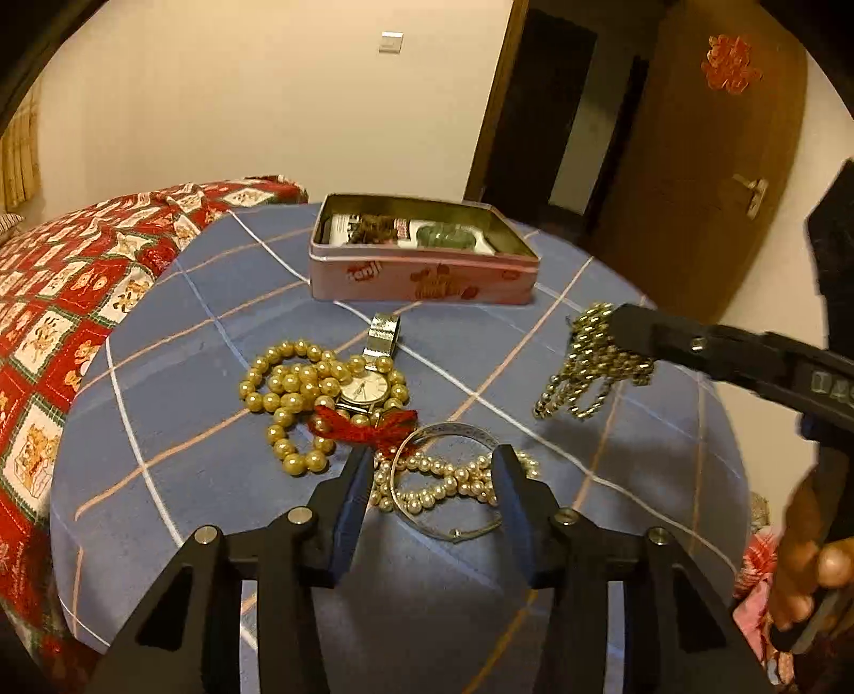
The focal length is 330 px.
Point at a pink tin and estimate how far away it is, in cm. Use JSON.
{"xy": [354, 270], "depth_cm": 24.0}
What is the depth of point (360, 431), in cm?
16.1
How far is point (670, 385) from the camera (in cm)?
24.9
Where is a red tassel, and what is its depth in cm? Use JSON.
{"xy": [384, 437], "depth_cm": 16.2}
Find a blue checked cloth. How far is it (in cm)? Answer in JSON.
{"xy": [161, 454], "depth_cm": 12.7}
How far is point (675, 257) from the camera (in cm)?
100.9
